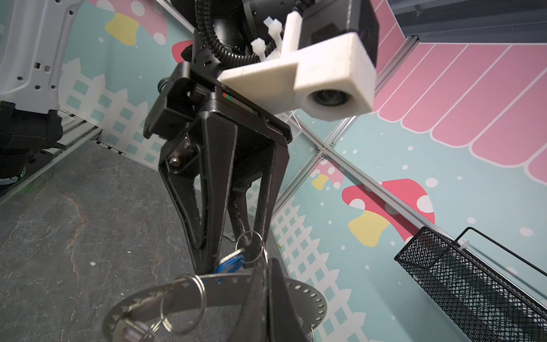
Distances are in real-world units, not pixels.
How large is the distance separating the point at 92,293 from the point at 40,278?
68 mm

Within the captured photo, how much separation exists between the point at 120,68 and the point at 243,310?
72.8 cm

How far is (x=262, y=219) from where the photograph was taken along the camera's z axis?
0.439 feet

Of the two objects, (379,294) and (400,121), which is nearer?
(379,294)

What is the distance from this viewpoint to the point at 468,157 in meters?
0.519

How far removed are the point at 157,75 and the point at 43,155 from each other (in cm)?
33.6

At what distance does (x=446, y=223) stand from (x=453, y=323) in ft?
0.644

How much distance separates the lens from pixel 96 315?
28.9 centimetres

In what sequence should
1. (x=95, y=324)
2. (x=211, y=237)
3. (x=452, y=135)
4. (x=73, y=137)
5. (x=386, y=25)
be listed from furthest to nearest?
1. (x=386, y=25)
2. (x=452, y=135)
3. (x=73, y=137)
4. (x=95, y=324)
5. (x=211, y=237)

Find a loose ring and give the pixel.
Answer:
(182, 303)

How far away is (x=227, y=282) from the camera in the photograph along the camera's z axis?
10.3 cm

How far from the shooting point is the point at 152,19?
0.519 metres

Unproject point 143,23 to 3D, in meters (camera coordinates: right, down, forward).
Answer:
(-0.367, -0.389, 0.518)

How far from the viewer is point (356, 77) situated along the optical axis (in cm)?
7.8

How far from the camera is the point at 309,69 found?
85mm

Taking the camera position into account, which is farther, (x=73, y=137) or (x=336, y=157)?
(x=336, y=157)

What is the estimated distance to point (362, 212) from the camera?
656 mm

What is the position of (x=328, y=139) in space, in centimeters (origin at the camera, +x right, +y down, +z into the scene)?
(24.2, -13.3, 85.7)
